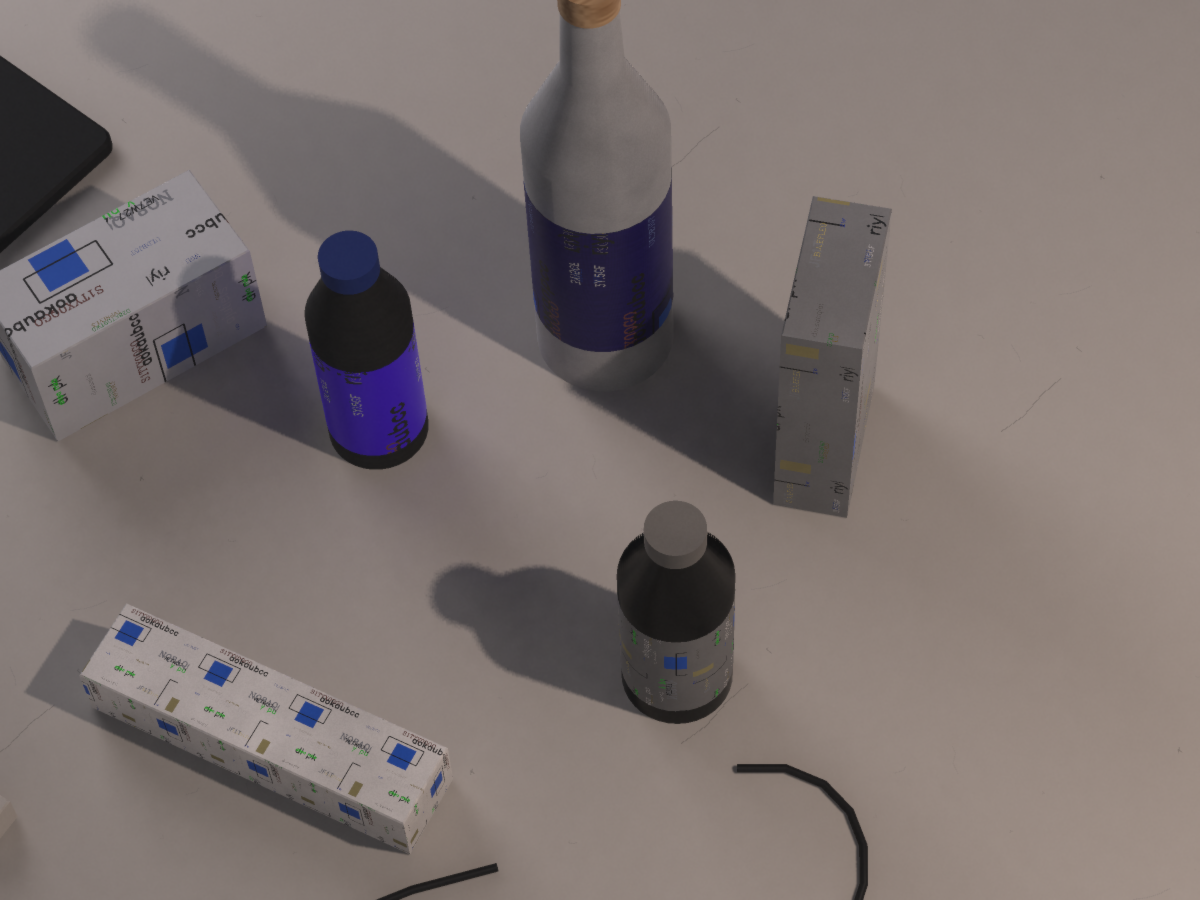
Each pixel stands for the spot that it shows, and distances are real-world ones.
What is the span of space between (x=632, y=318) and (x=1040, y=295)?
0.243m

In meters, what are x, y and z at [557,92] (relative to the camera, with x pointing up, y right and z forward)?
(0.174, -0.021, 1.399)

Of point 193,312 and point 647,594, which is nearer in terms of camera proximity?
point 647,594

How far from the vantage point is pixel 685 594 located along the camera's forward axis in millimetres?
1375

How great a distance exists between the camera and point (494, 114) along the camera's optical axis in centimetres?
168.0

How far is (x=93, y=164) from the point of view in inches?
65.47

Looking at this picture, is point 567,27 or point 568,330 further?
point 568,330

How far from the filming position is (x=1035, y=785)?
1.453 meters

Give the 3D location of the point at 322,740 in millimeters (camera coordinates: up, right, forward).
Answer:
(-145, -138, 1435)

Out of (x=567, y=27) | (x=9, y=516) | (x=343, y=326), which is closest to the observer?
(x=567, y=27)

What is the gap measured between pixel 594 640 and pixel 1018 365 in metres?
0.286

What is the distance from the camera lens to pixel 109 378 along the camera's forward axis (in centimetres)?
155.7

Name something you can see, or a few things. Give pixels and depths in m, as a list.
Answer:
- bottle (365,355): 1.462 m

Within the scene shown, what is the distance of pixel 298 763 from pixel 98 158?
1.392ft

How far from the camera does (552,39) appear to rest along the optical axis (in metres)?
1.708

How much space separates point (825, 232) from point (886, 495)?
18.0 cm

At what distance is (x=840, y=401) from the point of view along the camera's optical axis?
1.437 metres

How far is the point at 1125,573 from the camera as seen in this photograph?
151.3 centimetres
